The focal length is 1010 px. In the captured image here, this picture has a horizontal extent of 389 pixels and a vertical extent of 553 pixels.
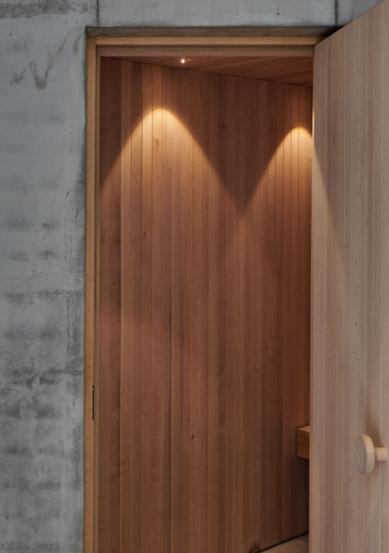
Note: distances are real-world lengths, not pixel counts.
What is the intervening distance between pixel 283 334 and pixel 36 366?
2.50 m

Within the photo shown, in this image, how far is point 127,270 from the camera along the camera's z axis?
4.52 metres

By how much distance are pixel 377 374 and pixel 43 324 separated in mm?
1084

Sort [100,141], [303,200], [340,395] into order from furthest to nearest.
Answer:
1. [303,200]
2. [100,141]
3. [340,395]

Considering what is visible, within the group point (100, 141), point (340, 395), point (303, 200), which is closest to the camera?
point (340, 395)

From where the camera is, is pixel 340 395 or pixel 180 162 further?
pixel 180 162

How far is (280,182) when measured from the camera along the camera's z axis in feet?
17.6

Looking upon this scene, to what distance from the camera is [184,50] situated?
3.21 metres

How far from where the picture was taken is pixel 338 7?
303 centimetres

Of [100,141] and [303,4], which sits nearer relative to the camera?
[303,4]

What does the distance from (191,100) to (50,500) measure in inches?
93.8

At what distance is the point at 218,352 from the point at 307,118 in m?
1.42

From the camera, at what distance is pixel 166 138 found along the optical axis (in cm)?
469

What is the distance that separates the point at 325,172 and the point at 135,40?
2.24 feet

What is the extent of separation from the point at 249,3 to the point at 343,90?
45 cm

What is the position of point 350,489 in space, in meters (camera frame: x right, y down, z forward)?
(0.42, 0.57, 2.65)

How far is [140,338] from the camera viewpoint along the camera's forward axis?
179 inches

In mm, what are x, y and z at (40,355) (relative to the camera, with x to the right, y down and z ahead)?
(-452, 236, 3036)

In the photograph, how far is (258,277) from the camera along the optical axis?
205 inches

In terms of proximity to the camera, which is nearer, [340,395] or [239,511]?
[340,395]

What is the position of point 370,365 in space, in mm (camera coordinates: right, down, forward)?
(435, 218, 2488)

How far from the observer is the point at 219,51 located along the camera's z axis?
319 cm

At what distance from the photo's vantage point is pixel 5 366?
304 centimetres
